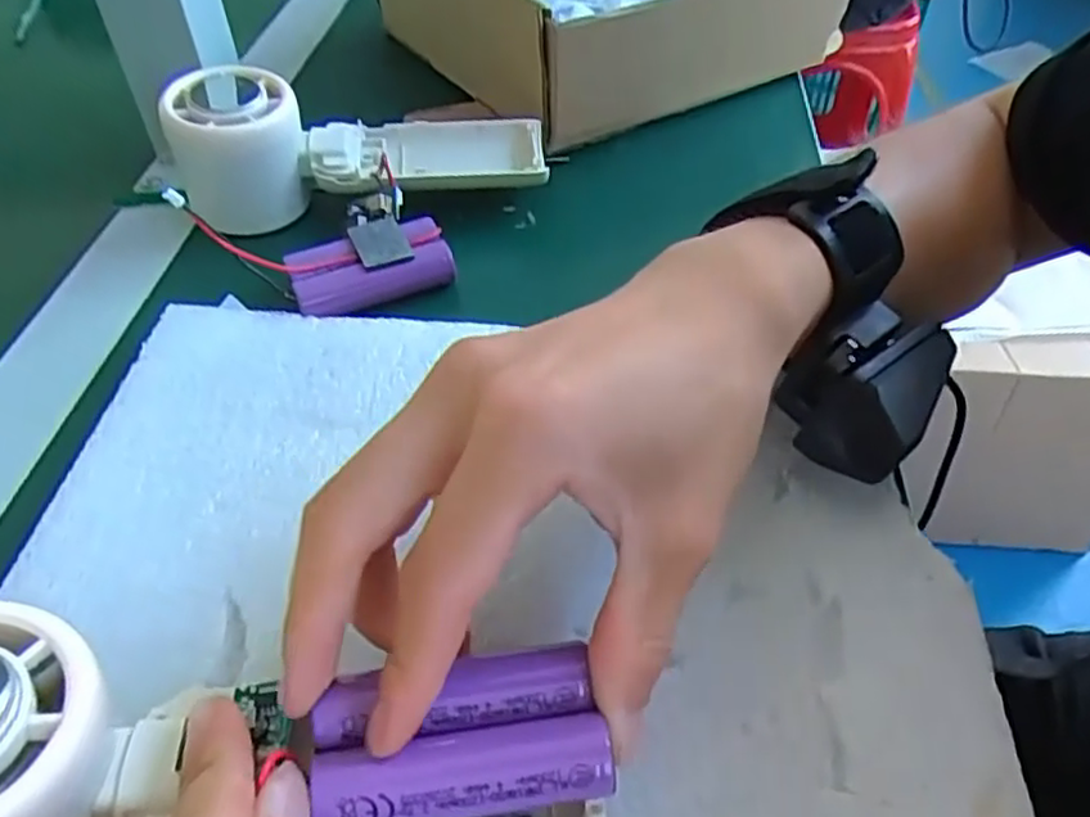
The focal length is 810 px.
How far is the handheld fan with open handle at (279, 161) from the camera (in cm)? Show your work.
Edges: (182, 187), (540, 122)
Actual size ≈ 16.5 cm
Size in the image = √((540 - 182)² + (187 - 122)²) = 364 px
Depth = focal length · actual size / size in the image = 810 · 16.5 / 364 = 36.7 cm
